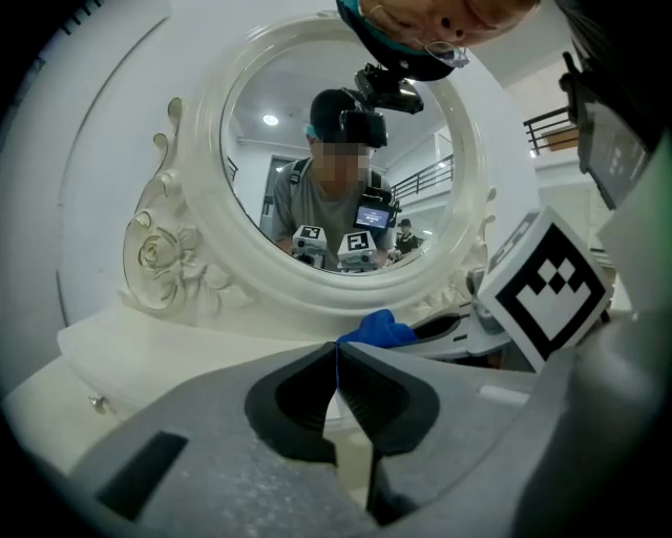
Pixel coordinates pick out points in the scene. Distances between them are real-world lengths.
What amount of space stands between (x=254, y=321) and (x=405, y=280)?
21.3 centimetres

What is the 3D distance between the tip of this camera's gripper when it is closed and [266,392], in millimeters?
69

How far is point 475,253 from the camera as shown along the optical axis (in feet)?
0.821

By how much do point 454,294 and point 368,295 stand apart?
182 millimetres

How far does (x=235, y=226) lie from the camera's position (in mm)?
159

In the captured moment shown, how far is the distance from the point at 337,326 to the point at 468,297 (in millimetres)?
247

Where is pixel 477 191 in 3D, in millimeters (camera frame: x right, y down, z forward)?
(275, -146, 233)

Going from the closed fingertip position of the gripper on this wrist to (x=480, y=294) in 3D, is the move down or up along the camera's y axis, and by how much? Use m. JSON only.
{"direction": "up", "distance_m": 0.029}

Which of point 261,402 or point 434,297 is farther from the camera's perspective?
point 434,297

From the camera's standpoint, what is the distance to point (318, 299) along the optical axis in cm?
19.0

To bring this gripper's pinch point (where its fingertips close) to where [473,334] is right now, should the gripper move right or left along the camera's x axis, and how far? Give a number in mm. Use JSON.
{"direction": "right", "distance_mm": 98}

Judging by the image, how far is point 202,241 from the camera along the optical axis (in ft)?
0.506

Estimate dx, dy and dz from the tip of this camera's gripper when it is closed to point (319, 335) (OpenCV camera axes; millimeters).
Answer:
(-31, 43, 102)

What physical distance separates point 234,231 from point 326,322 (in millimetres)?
158

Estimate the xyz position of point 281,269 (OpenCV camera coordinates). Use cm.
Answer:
(-6.2, 0.3, 17.7)

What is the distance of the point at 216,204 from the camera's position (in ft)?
0.490

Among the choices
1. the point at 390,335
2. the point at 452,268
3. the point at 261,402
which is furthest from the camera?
the point at 452,268

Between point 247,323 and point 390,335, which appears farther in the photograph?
point 247,323

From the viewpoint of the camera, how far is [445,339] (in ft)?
0.361

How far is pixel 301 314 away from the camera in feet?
0.645

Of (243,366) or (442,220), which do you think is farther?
(442,220)

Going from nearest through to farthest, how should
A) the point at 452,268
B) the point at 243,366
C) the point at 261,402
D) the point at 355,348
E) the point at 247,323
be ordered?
the point at 261,402
the point at 243,366
the point at 355,348
the point at 247,323
the point at 452,268

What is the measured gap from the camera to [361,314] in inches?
8.16

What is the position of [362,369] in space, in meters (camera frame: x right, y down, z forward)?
(0.014, 0.055, 0.076)

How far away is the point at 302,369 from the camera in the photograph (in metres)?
0.070

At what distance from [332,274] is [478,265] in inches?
11.84

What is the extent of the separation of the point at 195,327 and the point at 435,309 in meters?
0.378
